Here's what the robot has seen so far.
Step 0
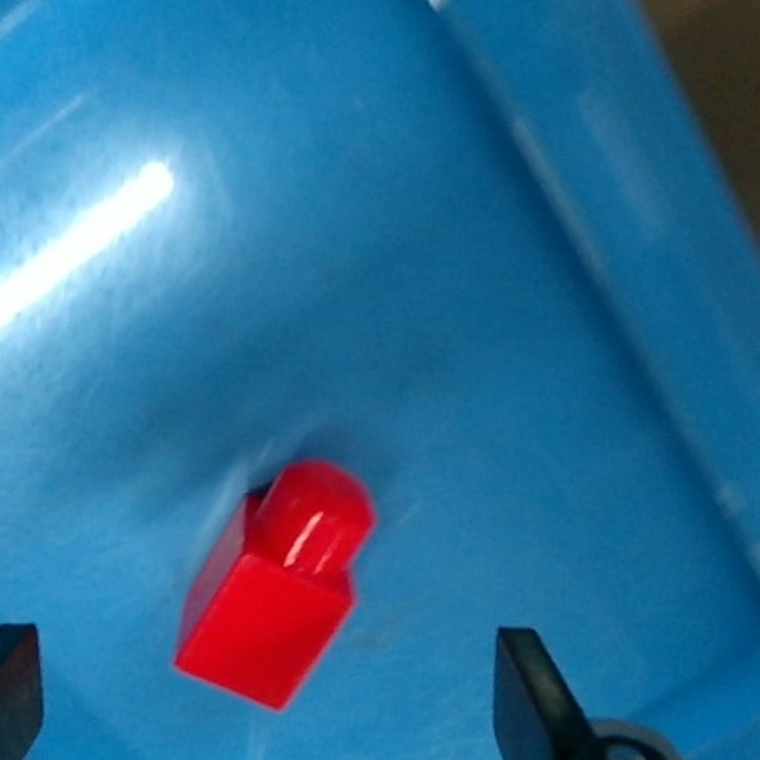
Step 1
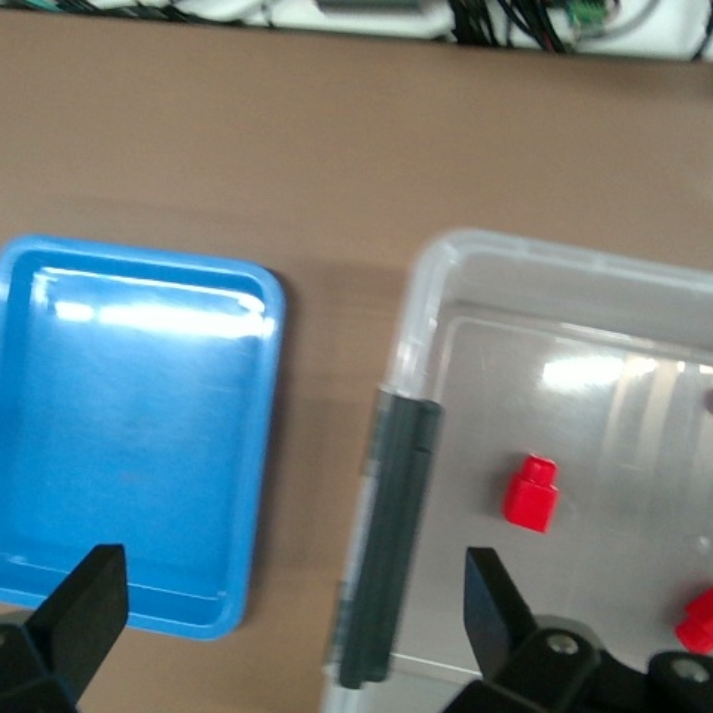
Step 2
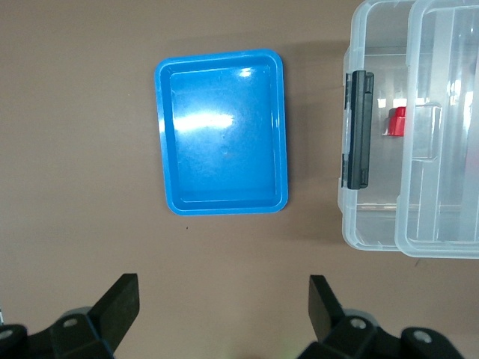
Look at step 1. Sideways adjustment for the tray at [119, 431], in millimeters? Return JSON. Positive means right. {"right_mm": -186}
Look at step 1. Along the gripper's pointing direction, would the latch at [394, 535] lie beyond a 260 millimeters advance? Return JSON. {"answer": false}
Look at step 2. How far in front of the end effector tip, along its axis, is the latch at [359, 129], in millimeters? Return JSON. {"answer_mm": 286}
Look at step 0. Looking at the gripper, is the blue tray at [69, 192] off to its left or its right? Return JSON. {"answer": "left"}
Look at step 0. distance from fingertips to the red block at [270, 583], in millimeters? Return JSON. {"answer_mm": 22}
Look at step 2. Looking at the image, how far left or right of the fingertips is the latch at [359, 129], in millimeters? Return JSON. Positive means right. {"right_mm": 189}
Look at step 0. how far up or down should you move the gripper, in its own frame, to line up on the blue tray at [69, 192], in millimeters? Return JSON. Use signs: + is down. {"down_mm": -104}
